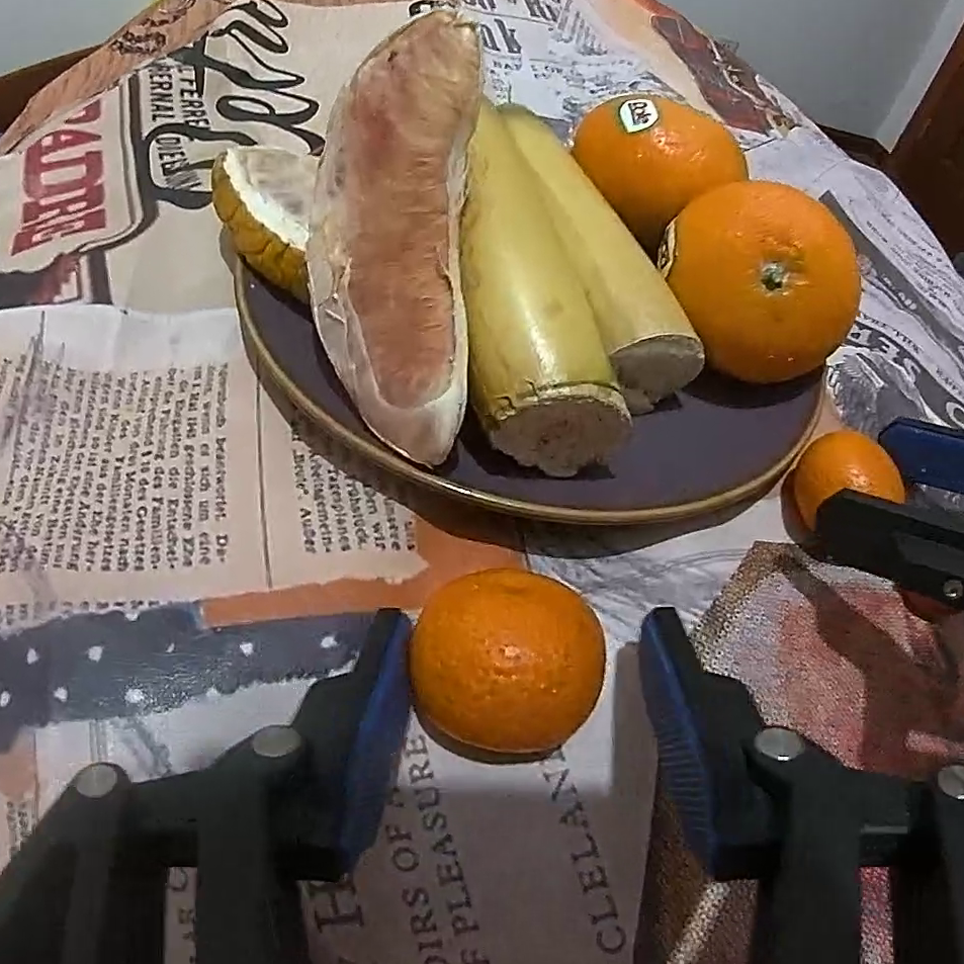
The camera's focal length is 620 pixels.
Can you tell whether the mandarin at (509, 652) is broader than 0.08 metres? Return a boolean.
false
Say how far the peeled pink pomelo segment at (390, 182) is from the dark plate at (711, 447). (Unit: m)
My estimate is 0.109 metres.
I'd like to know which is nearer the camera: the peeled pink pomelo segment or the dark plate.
It's the peeled pink pomelo segment.
